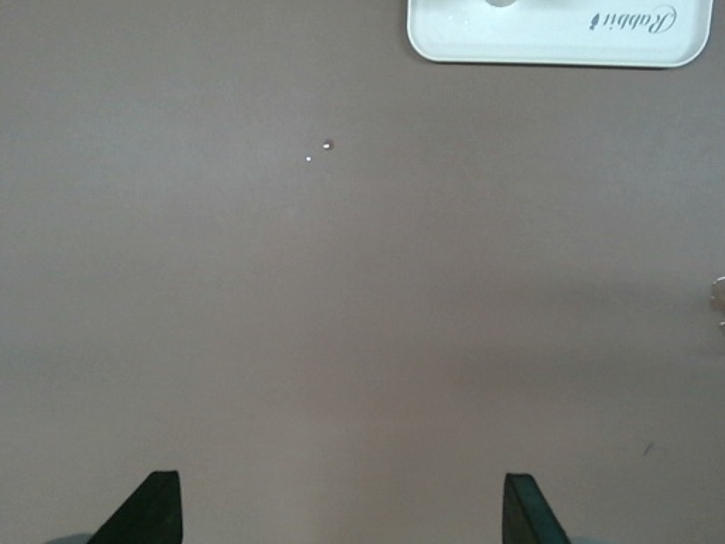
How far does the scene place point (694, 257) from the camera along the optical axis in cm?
59.4

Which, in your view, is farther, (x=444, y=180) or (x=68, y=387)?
(x=68, y=387)

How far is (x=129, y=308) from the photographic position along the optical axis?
638mm

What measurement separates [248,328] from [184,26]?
33.4 cm

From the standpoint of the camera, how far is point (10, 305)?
646 millimetres

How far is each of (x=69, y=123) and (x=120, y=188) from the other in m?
0.09

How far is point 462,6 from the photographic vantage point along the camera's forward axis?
57.8 centimetres

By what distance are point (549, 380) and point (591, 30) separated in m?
0.38

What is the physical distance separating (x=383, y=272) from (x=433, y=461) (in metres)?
0.23

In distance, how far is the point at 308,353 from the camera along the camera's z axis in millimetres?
632

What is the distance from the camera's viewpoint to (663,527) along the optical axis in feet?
2.07

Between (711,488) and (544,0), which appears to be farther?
(711,488)

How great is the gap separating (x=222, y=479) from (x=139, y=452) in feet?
0.35

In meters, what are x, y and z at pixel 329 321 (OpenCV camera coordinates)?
(-0.037, 0.057, 0.627)

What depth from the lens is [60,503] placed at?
673mm

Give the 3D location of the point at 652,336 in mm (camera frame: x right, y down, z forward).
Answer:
(329, 74, 607)

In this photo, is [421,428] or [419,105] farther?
[421,428]

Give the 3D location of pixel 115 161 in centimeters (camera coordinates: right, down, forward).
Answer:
(-27.4, -12.2, 61.9)

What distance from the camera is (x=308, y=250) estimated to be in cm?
61.9

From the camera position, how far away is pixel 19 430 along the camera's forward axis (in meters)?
0.67

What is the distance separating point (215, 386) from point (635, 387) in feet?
1.60
